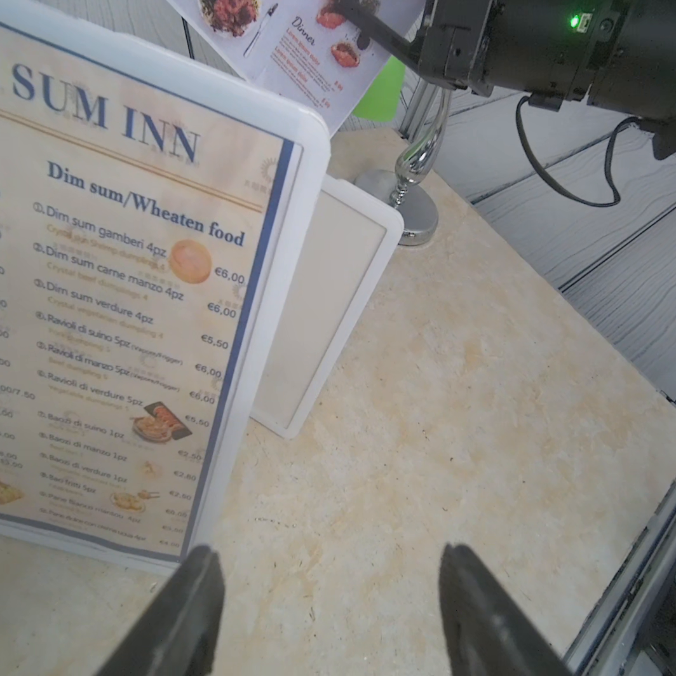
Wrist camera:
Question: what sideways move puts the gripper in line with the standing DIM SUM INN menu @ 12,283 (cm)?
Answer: left by 14.0cm

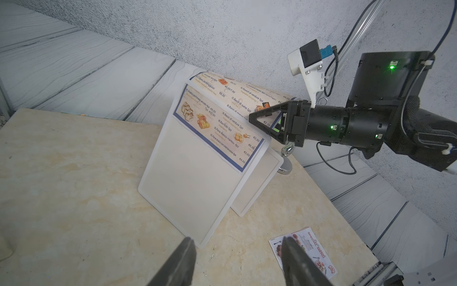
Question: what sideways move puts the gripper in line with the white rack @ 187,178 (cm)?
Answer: left by 10.5cm

